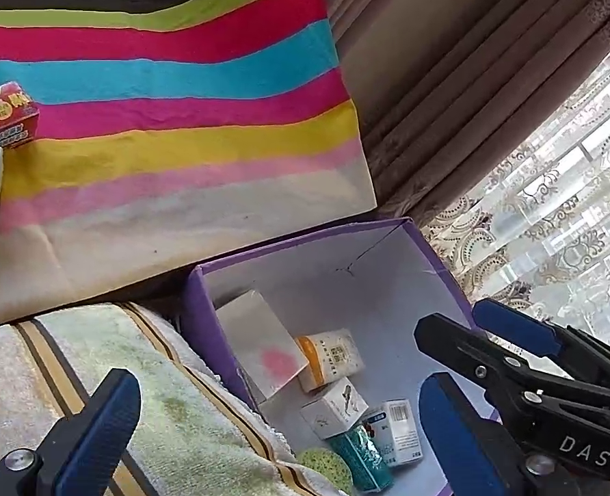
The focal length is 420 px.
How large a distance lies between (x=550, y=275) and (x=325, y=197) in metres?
0.843

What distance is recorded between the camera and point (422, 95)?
3.312 feet

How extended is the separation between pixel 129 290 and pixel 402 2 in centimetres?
77.3

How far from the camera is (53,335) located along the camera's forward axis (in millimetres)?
164

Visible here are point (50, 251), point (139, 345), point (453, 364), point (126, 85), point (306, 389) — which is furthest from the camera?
point (306, 389)

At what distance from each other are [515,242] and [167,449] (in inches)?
43.50

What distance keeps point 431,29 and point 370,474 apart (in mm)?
944

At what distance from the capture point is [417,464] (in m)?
0.384

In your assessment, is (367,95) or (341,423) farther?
(367,95)

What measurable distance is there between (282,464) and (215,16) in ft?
1.614

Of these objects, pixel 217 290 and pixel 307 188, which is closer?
pixel 217 290

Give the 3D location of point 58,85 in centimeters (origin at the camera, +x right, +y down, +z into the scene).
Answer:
(-20.2, -13.7, 28.8)

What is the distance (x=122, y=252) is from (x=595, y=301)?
112.6 cm

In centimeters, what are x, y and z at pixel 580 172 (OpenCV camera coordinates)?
(70.7, -19.7, 90.3)

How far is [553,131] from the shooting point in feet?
3.102

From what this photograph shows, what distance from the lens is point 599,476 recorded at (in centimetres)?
10.4

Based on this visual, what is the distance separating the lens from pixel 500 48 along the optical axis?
83.7 centimetres

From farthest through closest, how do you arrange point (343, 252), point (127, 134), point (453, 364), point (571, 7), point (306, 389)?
point (571, 7)
point (343, 252)
point (306, 389)
point (127, 134)
point (453, 364)

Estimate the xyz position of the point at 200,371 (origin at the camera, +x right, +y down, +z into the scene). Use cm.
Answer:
(-5.3, 6.3, 20.4)

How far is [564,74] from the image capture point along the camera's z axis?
0.770m

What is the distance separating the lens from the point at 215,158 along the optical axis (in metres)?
0.351

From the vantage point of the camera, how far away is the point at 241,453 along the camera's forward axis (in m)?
0.147

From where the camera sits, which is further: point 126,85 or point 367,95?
point 367,95
